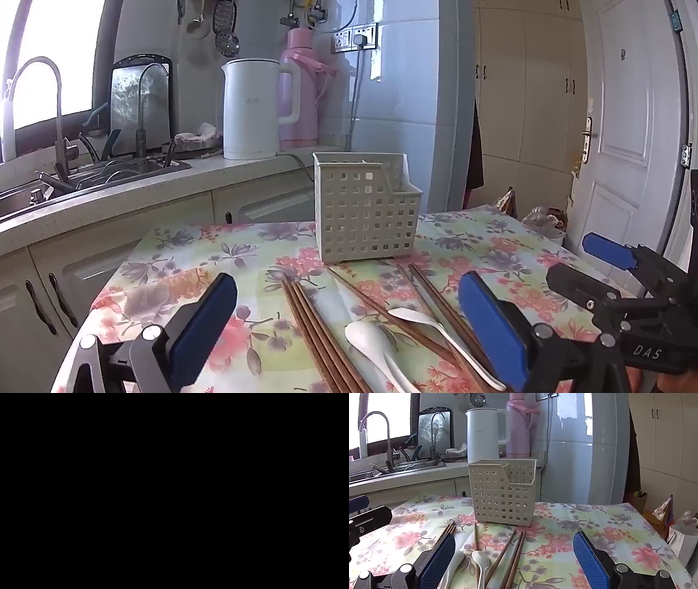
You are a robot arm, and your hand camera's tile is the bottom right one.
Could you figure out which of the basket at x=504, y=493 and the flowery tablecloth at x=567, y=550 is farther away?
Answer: The basket
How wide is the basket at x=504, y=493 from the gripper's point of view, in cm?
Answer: Roughly 14.8 cm
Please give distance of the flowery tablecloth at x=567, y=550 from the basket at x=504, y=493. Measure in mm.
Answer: Roughly 178 mm
